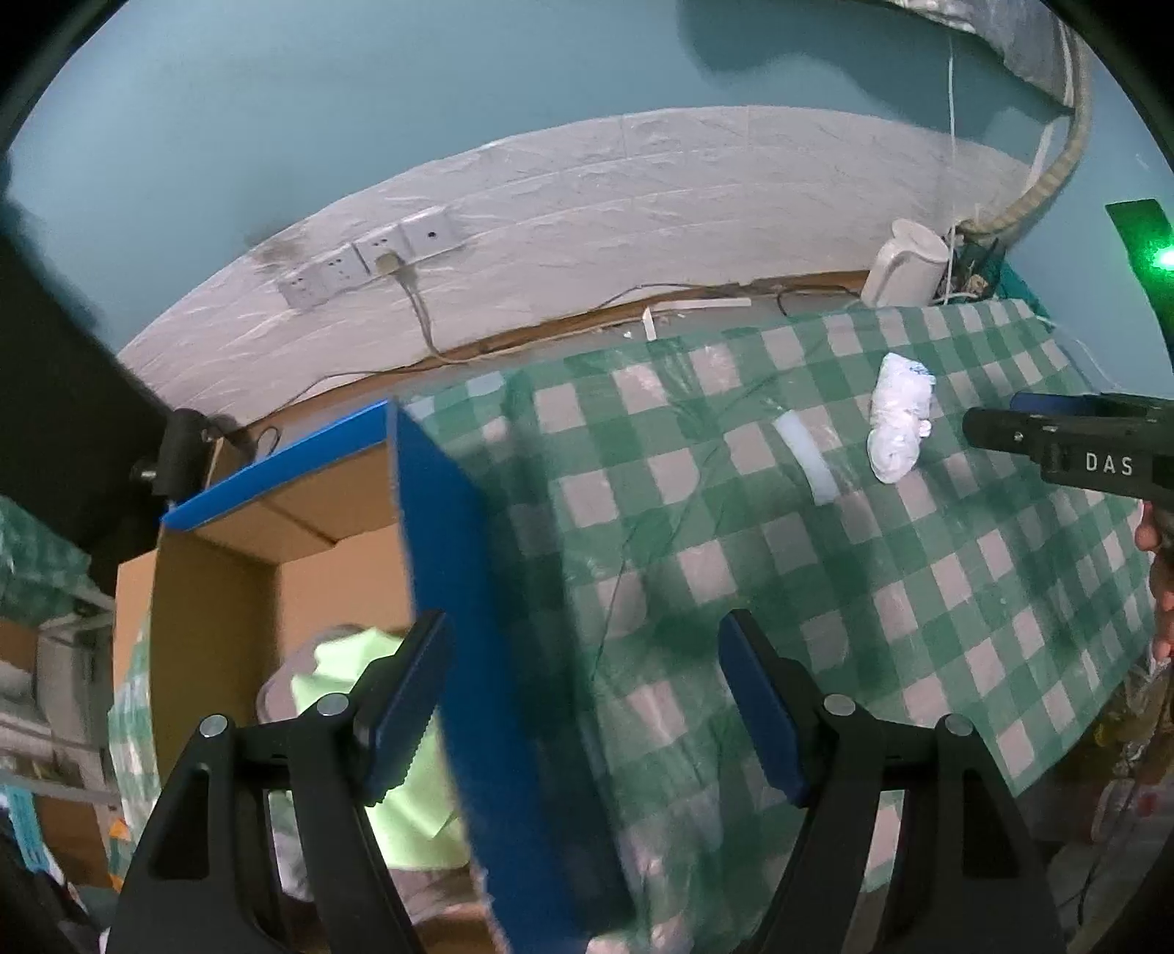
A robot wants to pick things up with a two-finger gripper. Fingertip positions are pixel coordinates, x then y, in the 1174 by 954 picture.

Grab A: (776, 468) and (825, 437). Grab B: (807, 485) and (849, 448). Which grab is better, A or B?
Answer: A

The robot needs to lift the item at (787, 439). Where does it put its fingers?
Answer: [[783, 467], [825, 447]]

